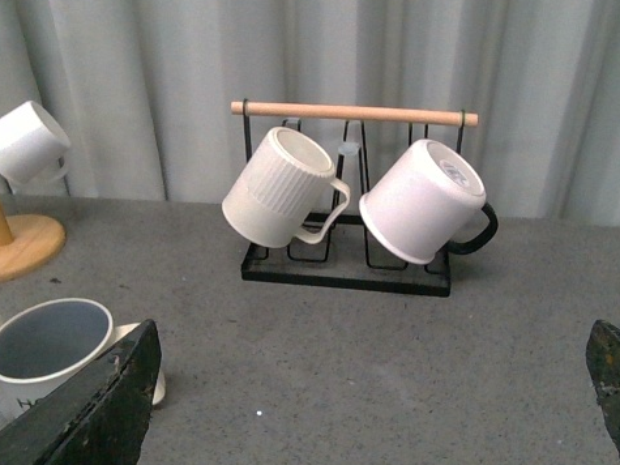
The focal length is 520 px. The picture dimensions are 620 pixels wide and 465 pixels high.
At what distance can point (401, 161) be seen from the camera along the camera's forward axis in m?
0.486

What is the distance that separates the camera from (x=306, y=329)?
50.3cm

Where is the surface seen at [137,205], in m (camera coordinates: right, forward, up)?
(-0.235, 0.713, 0.037)

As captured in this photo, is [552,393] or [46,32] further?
[46,32]

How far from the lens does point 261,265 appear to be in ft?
1.920

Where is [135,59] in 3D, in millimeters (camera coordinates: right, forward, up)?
(-211, 622, 209)

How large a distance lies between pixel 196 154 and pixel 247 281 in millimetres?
212

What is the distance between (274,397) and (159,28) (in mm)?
441

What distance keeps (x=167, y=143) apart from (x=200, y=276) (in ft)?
0.701

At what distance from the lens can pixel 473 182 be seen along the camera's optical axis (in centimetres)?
47.7

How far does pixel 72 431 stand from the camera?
7.1 centimetres

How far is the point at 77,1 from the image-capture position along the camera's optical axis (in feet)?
1.865

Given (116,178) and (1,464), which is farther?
(116,178)

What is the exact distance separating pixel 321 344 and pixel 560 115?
394mm

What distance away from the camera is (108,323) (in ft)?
1.232

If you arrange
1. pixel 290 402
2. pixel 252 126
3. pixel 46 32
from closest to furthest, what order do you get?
pixel 290 402 → pixel 252 126 → pixel 46 32

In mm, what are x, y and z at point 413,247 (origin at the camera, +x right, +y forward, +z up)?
(97, 486, -14)

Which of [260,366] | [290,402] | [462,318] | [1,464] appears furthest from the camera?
[462,318]

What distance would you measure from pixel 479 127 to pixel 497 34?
4.48 inches

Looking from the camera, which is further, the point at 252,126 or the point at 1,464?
the point at 252,126

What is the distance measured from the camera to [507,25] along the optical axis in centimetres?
59.7

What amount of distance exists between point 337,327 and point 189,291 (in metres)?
0.164

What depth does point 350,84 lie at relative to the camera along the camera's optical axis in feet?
2.019
